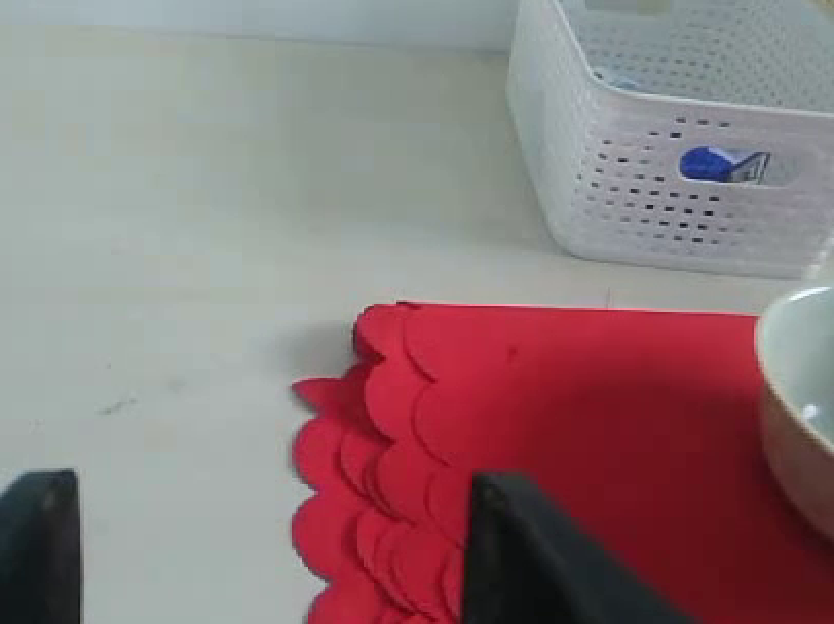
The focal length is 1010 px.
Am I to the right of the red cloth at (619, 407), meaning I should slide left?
No.
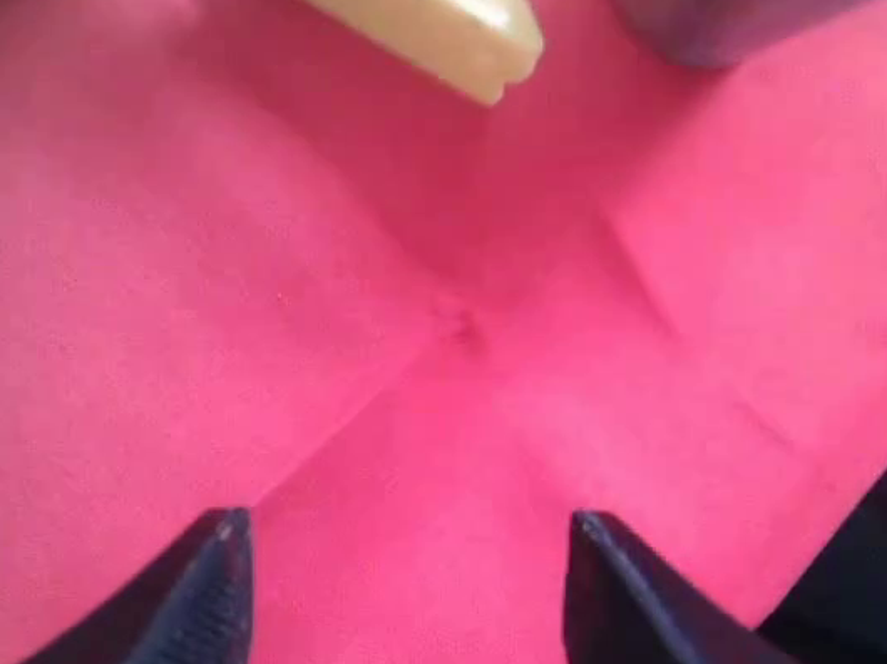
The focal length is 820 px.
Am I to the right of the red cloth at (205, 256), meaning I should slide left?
Yes.
